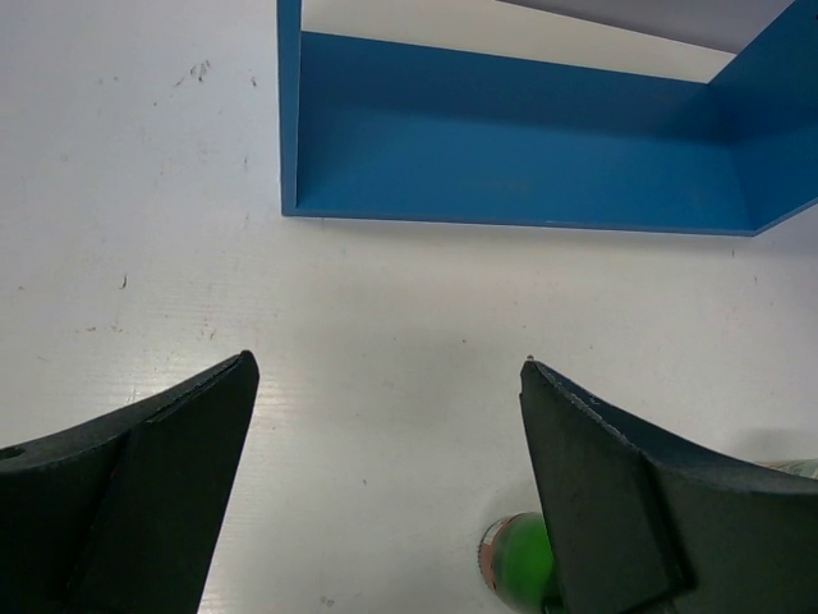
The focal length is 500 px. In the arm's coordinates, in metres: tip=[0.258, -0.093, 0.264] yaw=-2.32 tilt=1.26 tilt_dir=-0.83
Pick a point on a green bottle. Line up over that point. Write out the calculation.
Green bottle: at (515, 555)
Going straight down, the gripper lands at: (318, 448)
Offset right in the image ≈ 0.124 m
Offset up in the image ≈ -0.069 m
Image right, in the arm's axes = (cos(yaw), sin(yaw)) = (cos(-2.32), sin(-2.32)) = (-0.681, -0.732)
Image up, in the arm's axes = (-sin(yaw), cos(yaw)) = (0.732, -0.681)
Move = offset right × image right + offset up × image up = 0.124 × (-0.681, -0.732) + (-0.069) × (0.732, -0.681) = (-0.135, -0.044) m
New position = tip + move = (0.258, -0.093) + (-0.135, -0.044) = (0.123, -0.137) m
Length of the move = √((-0.135)² + (-0.044)²) = 0.142 m
Lined up before the move (within 0.02 m)? 0.142 ≥ 0.02, so no
